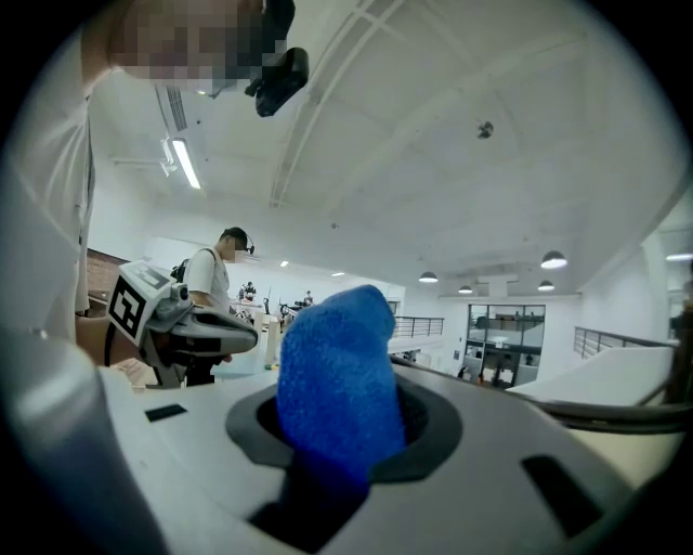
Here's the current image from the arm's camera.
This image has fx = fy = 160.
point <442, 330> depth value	622.5cm
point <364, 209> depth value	354.3cm
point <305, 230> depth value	373.8cm
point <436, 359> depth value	574.9cm
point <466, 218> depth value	310.0cm
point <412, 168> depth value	230.8cm
